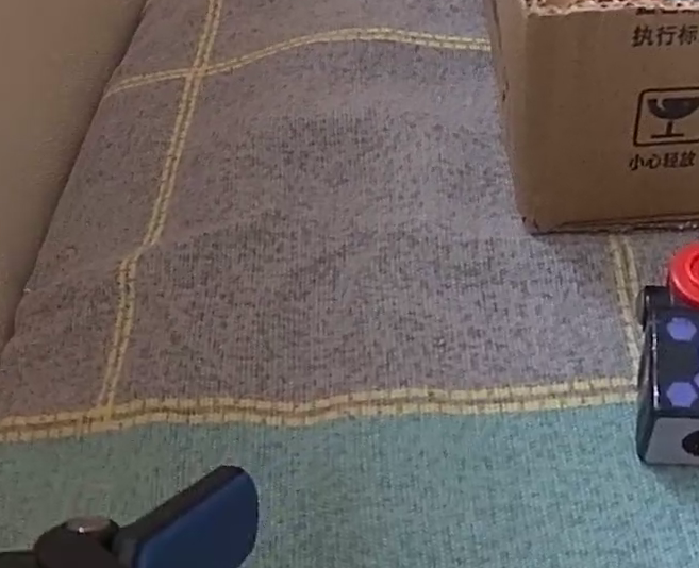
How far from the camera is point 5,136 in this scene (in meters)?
0.251

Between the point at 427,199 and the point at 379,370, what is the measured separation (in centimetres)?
6.1

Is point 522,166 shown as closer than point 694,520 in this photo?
No

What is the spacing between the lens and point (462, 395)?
20.1 centimetres

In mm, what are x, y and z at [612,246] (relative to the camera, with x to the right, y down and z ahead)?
(76, -11, 221)

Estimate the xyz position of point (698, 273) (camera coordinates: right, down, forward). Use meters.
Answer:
(0.084, -0.003, 0.180)

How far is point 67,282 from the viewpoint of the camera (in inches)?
9.73

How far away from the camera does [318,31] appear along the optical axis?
0.310 metres

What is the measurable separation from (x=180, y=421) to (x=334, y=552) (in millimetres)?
57

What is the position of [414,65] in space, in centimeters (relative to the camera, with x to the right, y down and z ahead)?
(2.2, -8.1, 28.6)

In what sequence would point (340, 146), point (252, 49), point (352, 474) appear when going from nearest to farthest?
1. point (352, 474)
2. point (340, 146)
3. point (252, 49)

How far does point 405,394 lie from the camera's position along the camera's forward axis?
204 millimetres

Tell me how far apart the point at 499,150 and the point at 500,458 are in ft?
0.355

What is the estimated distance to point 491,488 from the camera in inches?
7.21

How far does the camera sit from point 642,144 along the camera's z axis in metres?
0.199

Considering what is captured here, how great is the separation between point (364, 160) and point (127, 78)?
125mm

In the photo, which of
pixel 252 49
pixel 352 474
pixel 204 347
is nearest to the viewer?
pixel 352 474

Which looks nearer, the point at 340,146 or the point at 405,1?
the point at 340,146

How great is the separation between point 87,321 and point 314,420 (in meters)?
0.082

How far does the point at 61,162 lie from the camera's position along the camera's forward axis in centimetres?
29.1

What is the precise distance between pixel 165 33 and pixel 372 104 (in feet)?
0.394

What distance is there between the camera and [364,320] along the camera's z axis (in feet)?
0.723
